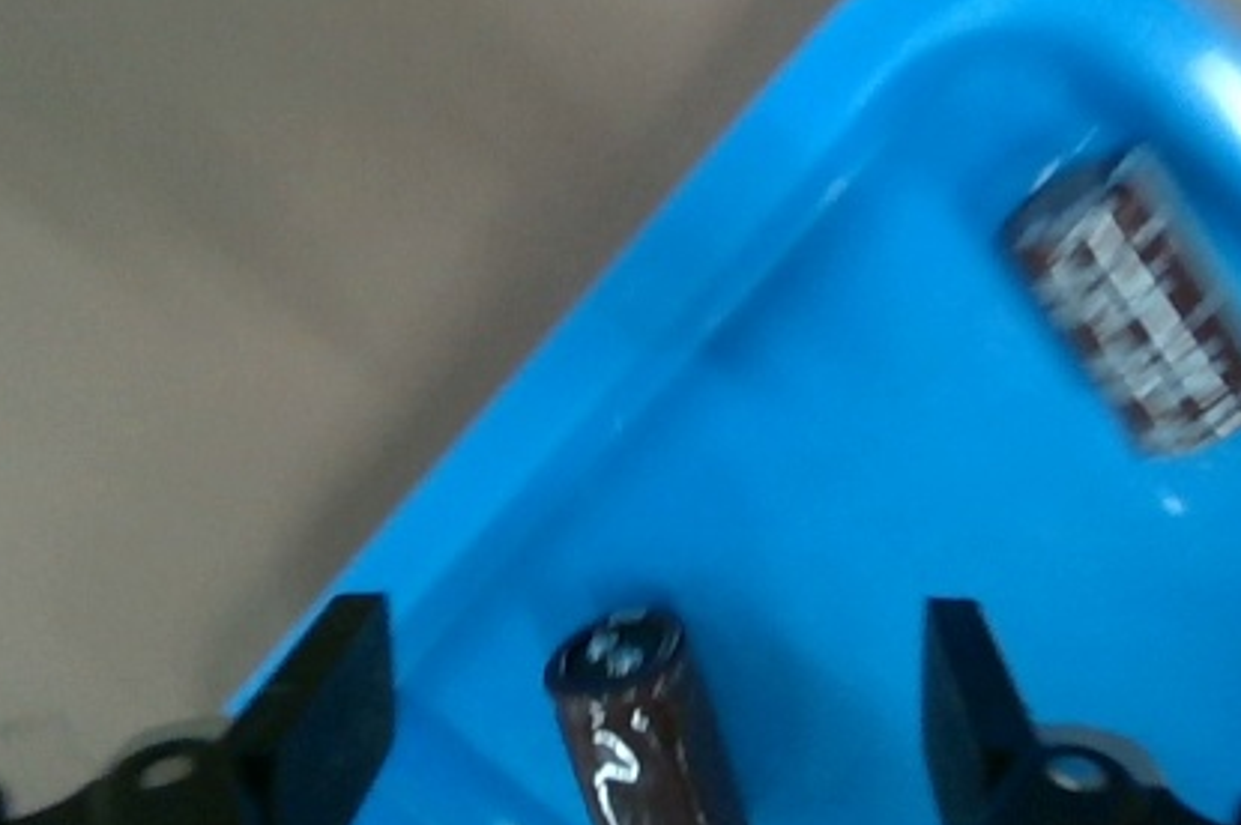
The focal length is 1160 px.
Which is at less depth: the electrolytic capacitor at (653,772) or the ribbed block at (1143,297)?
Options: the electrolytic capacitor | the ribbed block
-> the ribbed block
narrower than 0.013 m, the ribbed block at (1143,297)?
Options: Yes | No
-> No
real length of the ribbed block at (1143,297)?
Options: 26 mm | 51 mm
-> 51 mm
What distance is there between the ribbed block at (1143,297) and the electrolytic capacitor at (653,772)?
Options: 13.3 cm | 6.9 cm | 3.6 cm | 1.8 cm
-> 13.3 cm
